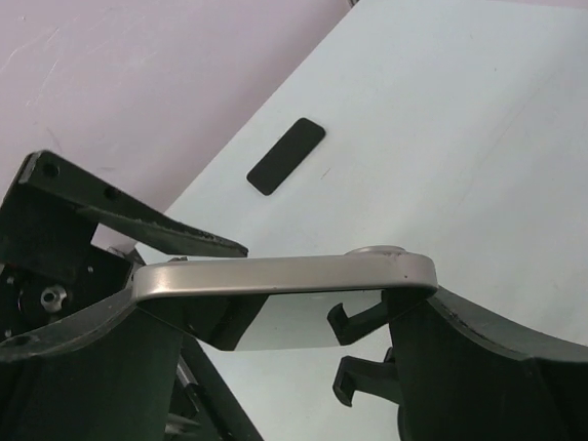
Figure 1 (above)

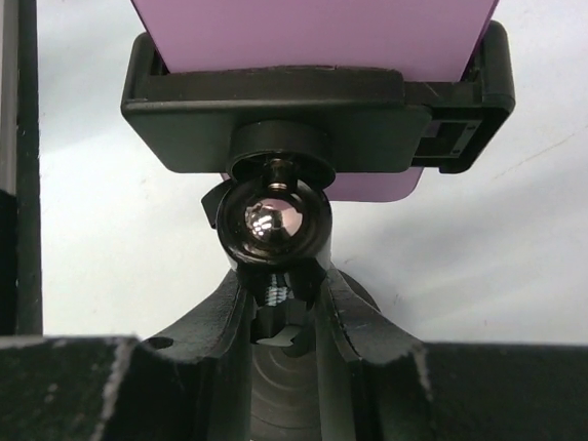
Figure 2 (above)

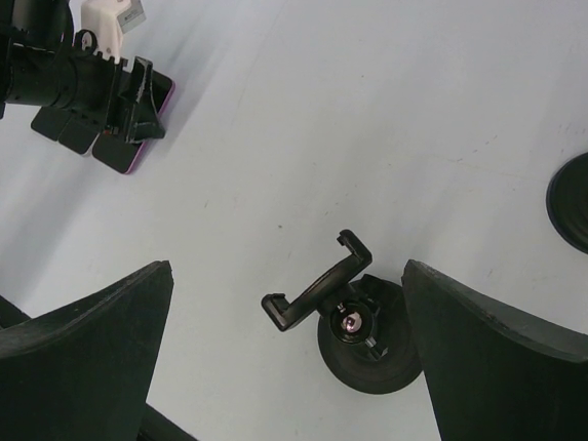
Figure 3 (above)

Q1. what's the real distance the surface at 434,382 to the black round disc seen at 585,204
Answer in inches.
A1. approximately 14.1 in

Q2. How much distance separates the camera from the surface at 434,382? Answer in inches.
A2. approximately 4.6 in

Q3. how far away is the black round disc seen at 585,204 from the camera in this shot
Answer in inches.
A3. approximately 14.9 in

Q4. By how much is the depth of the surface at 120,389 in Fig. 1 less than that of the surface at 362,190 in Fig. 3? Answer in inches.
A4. 14.6 in

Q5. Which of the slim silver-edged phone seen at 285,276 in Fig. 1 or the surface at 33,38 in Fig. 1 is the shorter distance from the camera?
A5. the slim silver-edged phone seen at 285,276 in Fig. 1

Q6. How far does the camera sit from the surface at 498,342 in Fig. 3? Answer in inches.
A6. approximately 3.2 in

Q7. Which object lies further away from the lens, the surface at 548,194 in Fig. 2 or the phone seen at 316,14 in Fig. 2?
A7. the surface at 548,194 in Fig. 2

